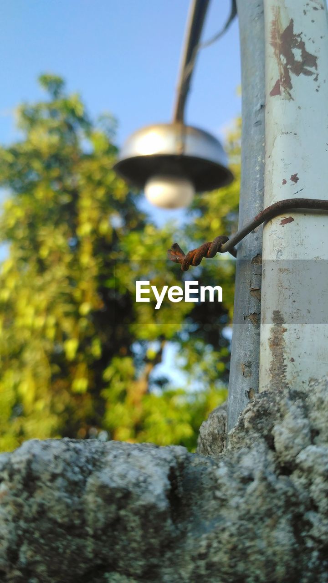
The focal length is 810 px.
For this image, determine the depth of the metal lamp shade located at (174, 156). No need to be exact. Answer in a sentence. The metal lamp shade located at (174, 156) appears at a camera distance of 1.6 metres.
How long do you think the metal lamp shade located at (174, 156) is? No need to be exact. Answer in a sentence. The longest side of the metal lamp shade located at (174, 156) is approximately 0.2 metres.
